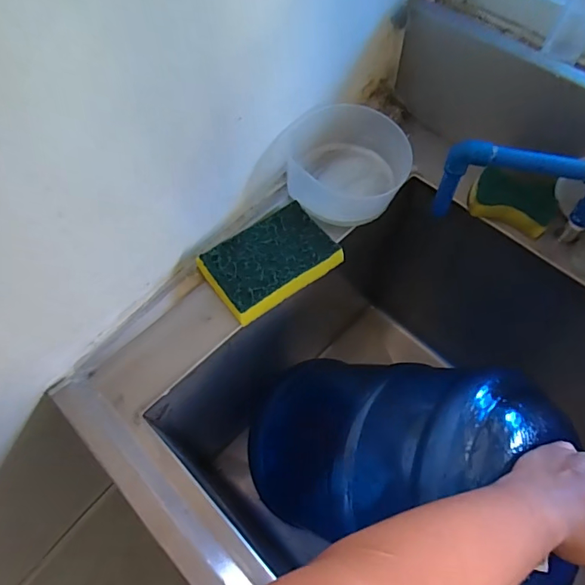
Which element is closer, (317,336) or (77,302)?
(77,302)

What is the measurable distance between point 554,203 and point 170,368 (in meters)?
0.50

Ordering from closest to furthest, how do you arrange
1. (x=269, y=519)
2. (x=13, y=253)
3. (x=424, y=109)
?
1. (x=13, y=253)
2. (x=424, y=109)
3. (x=269, y=519)

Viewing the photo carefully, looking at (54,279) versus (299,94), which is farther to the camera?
(299,94)

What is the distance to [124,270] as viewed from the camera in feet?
1.51

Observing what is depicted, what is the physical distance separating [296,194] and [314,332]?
0.40 meters

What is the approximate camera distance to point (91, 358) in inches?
18.89

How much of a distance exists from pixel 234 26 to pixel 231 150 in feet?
0.38

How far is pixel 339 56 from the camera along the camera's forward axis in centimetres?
53.8

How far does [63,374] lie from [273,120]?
35.4 centimetres

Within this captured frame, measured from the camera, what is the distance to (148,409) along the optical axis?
18.25 inches

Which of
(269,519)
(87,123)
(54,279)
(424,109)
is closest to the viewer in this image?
(87,123)

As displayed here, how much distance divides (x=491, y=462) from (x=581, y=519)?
0.08 m

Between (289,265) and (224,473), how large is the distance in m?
0.44

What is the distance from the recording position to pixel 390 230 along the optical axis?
0.74 meters

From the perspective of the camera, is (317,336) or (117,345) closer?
(117,345)

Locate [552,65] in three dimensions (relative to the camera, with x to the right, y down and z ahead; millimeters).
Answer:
(281, -245, 481)

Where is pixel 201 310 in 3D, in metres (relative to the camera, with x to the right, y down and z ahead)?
(-0.107, 0.021, 0.521)

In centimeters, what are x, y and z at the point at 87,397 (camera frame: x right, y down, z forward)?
(-21.3, 10.9, 46.1)

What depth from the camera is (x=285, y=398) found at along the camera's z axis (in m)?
0.69

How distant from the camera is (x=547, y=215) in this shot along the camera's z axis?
0.56m

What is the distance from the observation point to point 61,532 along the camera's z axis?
0.71 m

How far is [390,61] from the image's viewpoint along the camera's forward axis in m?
0.63
